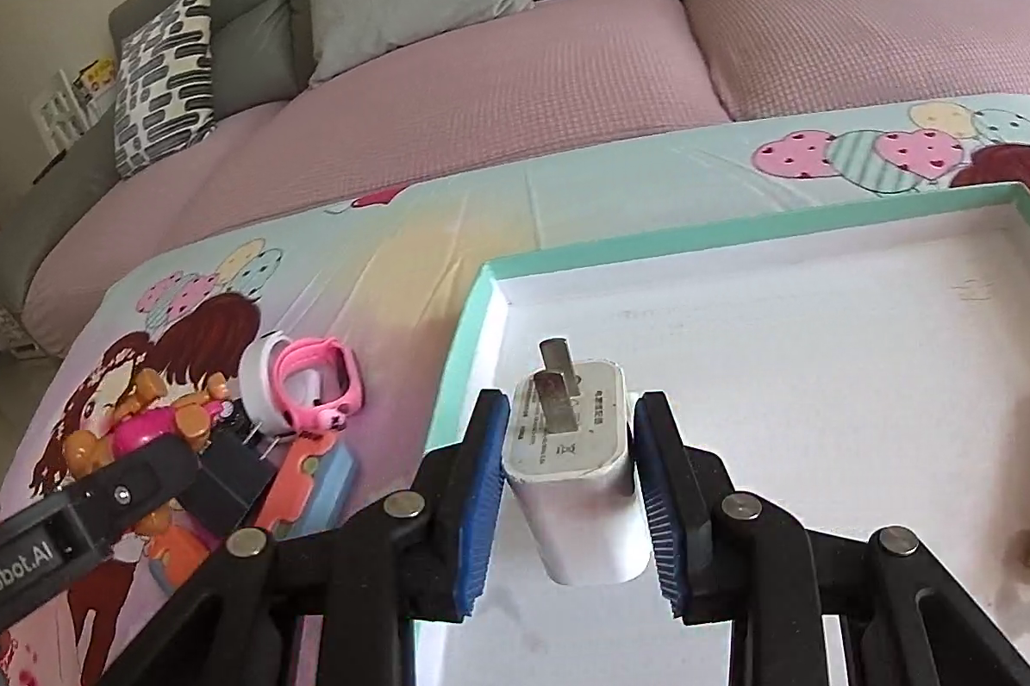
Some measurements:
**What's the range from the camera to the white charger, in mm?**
Roughly 98 millimeters from the viewpoint.

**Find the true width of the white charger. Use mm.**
Best guess: 24 millimeters.

